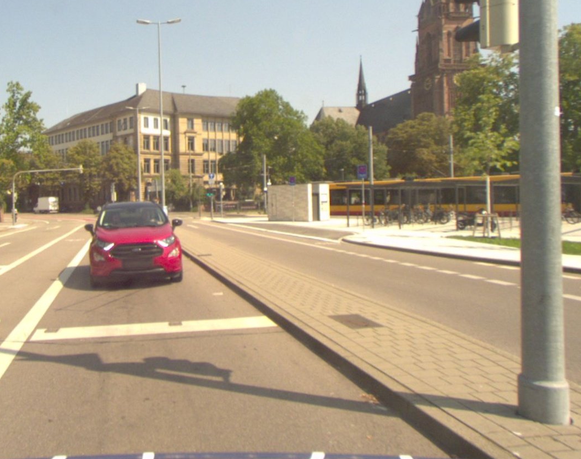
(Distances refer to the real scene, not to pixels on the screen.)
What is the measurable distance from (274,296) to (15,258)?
1104 cm

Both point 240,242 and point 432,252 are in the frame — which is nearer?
point 432,252

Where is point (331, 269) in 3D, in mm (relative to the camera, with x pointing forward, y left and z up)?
(12288, -799, -900)

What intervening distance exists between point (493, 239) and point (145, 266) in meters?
16.6

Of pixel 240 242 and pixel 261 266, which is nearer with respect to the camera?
pixel 261 266

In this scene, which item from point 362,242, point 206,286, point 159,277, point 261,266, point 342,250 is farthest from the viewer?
point 362,242

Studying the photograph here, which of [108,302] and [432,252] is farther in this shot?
[432,252]

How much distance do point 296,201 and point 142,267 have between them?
99.7 feet

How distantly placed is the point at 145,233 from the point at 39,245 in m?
13.3

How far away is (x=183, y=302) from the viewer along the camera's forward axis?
8.01 m

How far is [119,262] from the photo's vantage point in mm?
8322

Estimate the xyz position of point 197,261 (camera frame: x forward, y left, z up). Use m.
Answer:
(12.29, 2.33, -0.81)

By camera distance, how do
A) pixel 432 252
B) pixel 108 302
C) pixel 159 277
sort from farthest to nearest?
pixel 432 252
pixel 159 277
pixel 108 302

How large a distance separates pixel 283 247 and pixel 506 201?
29.2 meters

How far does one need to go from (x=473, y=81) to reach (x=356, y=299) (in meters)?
68.4

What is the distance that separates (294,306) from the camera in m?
7.41

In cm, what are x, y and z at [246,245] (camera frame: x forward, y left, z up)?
(1809, 168, -59)

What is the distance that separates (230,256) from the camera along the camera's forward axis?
44.3 feet

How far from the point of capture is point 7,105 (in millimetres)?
47663

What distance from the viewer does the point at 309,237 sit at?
23.1 metres

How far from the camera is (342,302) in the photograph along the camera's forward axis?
25.1 feet

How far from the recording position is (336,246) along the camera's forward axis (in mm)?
18811

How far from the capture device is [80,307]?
768 cm
